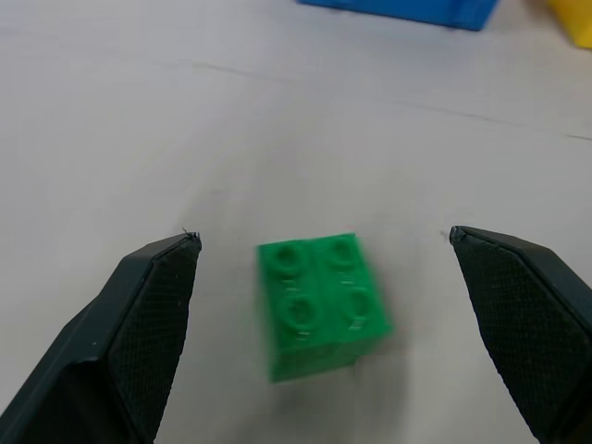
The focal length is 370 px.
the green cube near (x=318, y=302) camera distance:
4.0 inches
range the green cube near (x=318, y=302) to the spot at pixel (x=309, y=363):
0.7 inches
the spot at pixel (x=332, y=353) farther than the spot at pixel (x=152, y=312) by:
1.4 inches
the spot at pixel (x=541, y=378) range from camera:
2.6 inches
